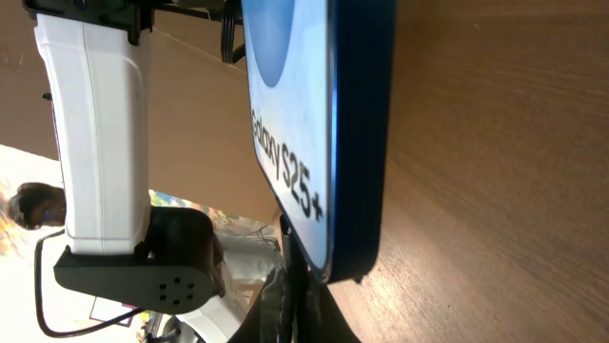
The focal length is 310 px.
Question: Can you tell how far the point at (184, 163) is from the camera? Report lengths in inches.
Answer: 32.6

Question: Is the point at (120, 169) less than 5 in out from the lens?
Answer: no

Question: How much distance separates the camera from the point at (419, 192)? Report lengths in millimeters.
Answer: 484

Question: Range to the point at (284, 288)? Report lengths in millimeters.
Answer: 78

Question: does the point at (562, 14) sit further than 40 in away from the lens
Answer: no

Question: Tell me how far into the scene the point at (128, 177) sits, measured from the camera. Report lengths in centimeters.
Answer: 24.5

